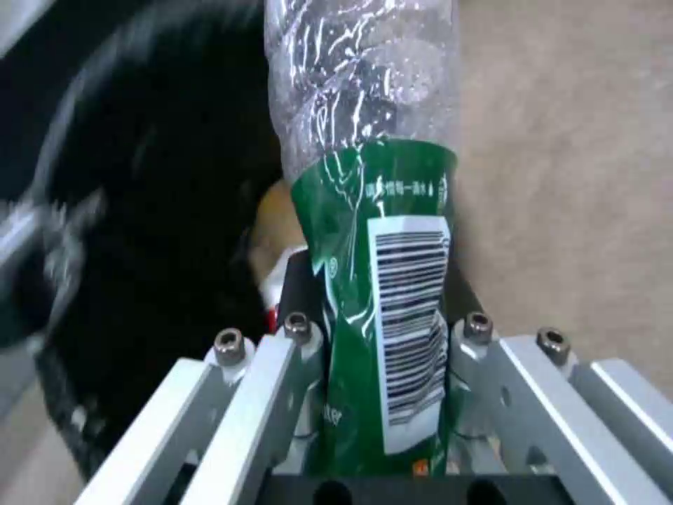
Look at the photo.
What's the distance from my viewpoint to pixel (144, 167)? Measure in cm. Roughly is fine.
25 cm, roughly.

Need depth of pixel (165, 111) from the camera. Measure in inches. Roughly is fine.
The camera is 10 in from pixel (165, 111).

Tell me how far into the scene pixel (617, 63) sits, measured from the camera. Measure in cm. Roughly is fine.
Depth: 57 cm.

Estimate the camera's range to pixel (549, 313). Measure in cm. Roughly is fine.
45 cm, roughly.

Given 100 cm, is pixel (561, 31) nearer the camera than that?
Yes

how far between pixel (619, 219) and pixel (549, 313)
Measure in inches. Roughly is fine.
Around 6 in, point to point.

